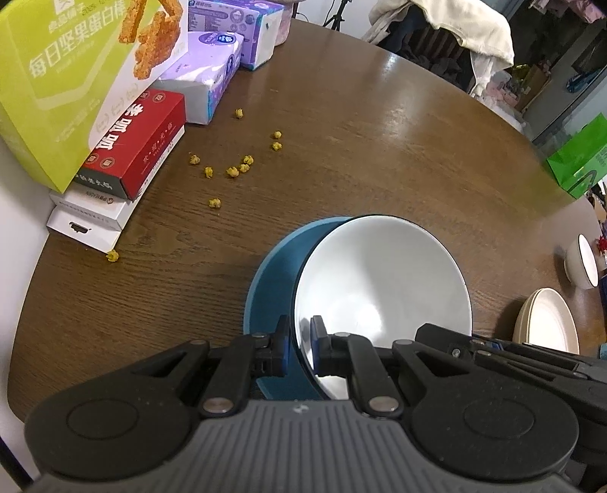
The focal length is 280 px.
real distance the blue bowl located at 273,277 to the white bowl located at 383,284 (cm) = 7
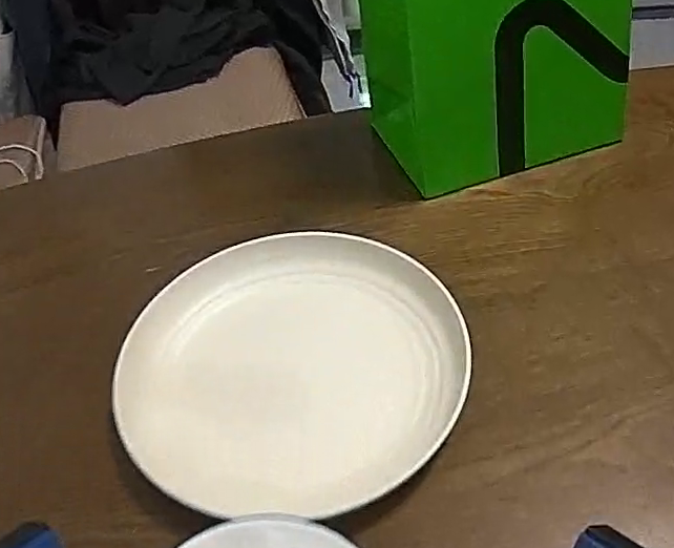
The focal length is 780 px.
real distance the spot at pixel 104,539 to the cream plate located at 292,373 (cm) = 15
